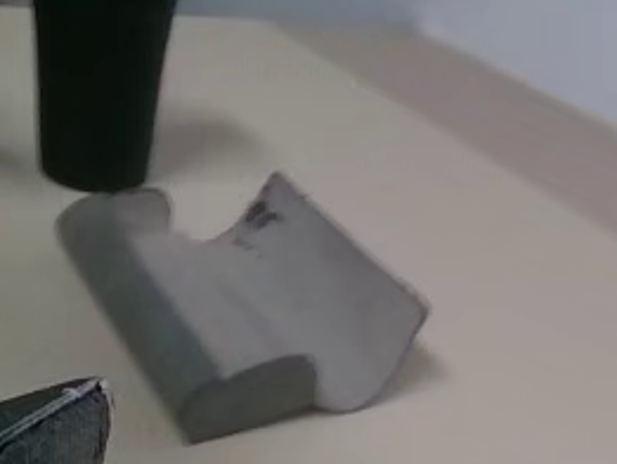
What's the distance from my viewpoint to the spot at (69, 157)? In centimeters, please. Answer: 51.0 cm from the camera.
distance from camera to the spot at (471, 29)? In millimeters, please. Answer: Around 955 mm.
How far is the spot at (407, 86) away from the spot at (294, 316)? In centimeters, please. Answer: About 42.4 cm apart.
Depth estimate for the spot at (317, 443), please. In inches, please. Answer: That's 14.4 in.
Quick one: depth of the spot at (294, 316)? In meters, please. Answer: It's roughly 0.440 m from the lens.
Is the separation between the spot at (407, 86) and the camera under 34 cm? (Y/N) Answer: N.
